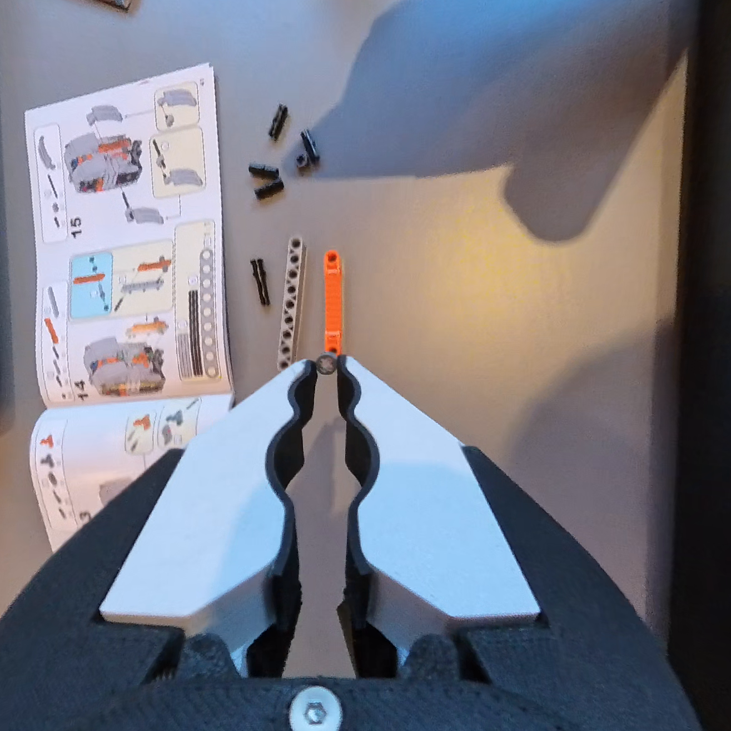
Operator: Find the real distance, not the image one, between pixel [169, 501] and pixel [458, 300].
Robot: 0.186 meters.
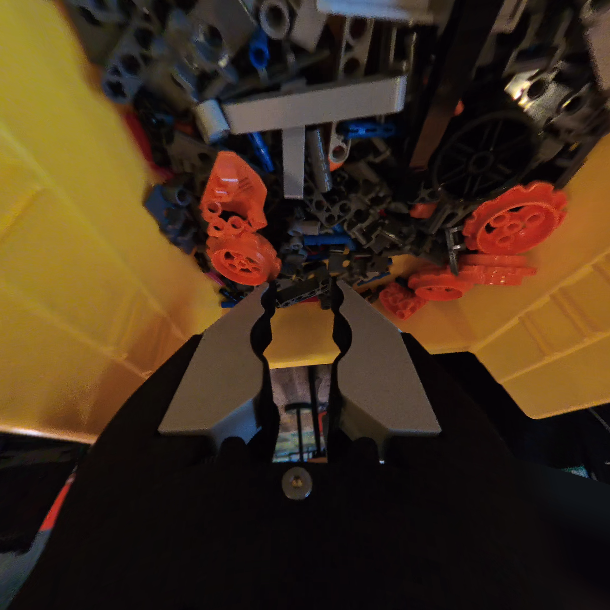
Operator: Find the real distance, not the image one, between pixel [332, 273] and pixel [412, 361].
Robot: 0.093 meters.
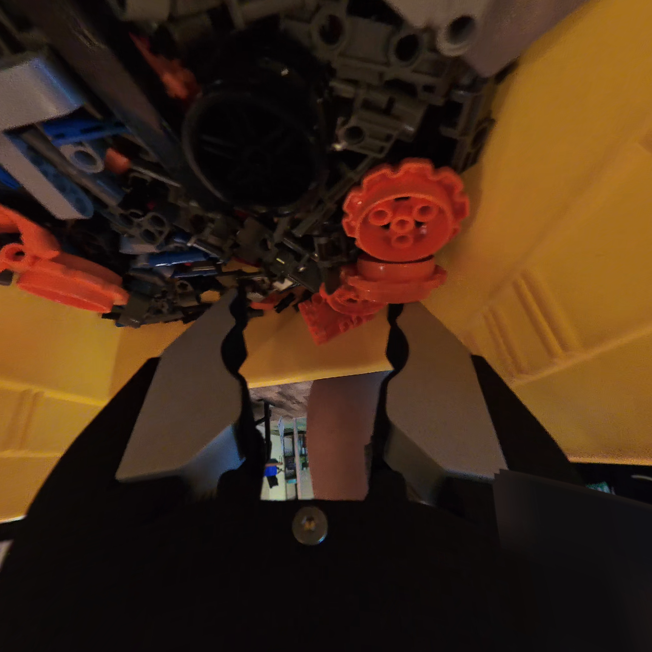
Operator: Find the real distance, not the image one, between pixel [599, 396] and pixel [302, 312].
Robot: 0.113 meters.
